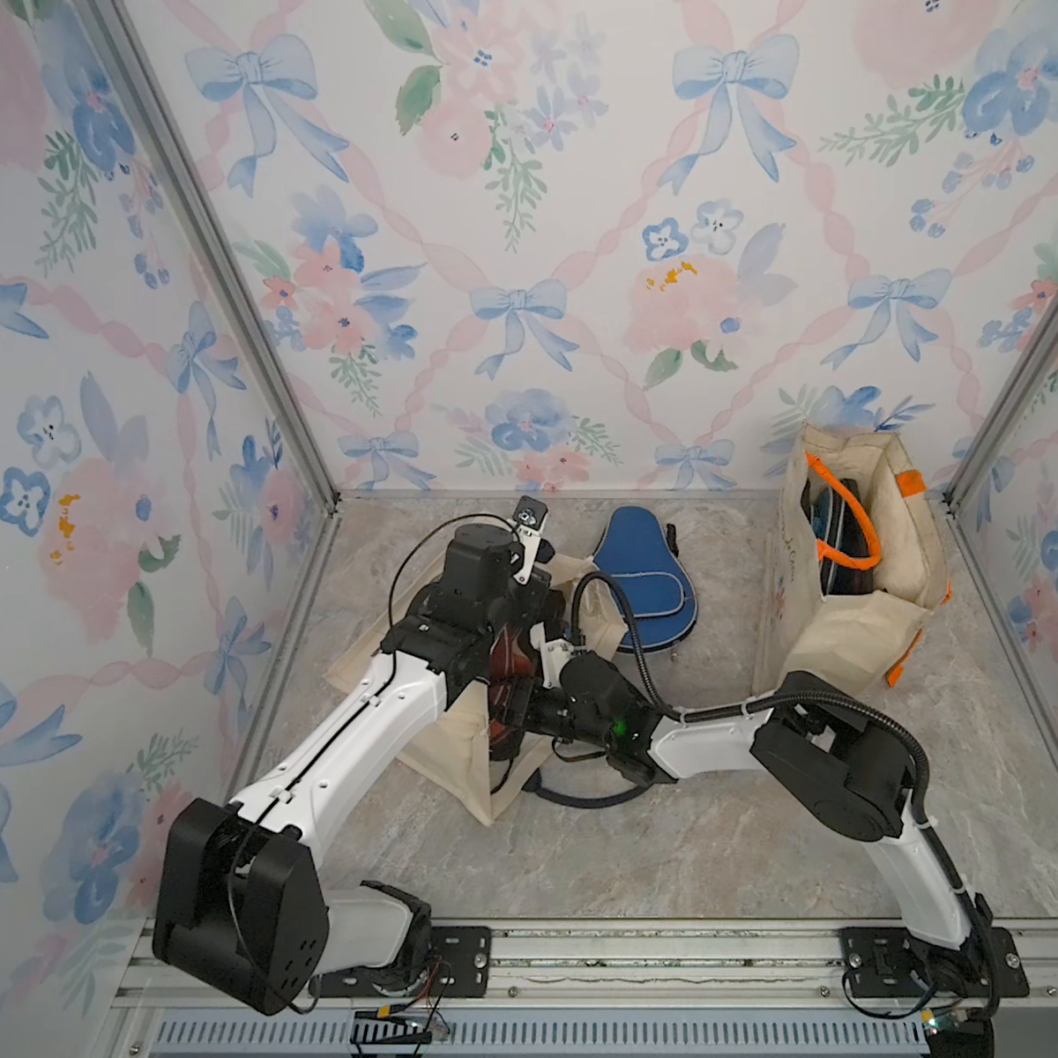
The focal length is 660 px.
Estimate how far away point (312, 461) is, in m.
1.173
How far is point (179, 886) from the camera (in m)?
0.421
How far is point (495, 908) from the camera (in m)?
0.798
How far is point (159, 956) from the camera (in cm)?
43.2
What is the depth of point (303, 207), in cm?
87.0
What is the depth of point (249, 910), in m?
0.403
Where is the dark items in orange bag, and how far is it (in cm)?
(836, 525), 93.2 cm
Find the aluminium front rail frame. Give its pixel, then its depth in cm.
(525, 969), 76.5 cm
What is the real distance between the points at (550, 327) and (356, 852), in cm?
78.3
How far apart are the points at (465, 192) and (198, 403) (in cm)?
45.3
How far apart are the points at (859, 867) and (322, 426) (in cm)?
106.6
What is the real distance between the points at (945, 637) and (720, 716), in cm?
58.1
